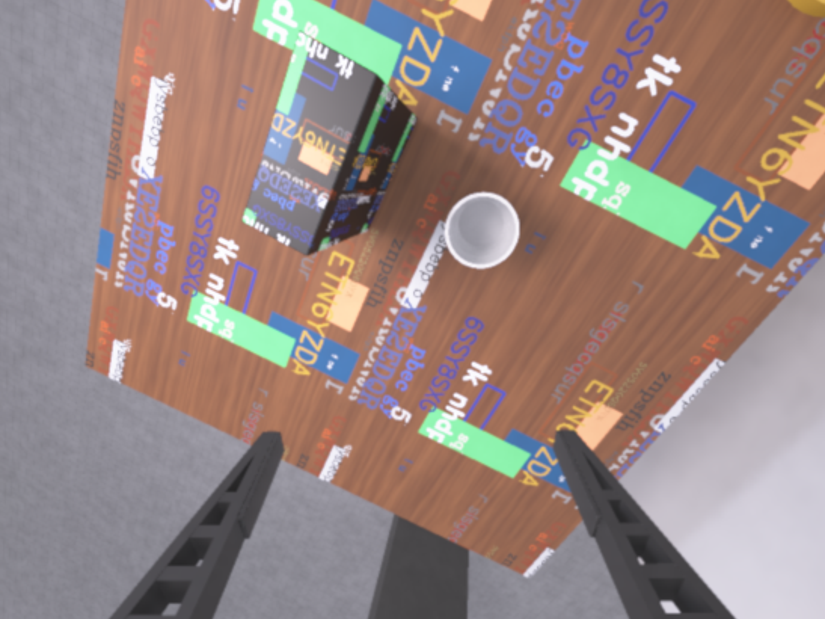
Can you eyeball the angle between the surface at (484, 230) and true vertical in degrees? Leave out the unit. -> 90
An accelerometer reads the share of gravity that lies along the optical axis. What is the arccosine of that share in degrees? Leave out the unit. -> 19
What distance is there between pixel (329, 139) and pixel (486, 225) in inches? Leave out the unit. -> 7
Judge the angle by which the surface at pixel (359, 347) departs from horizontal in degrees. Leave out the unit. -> 0
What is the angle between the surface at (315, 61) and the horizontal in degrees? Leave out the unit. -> 0
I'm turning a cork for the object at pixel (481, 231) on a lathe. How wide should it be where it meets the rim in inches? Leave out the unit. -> 2
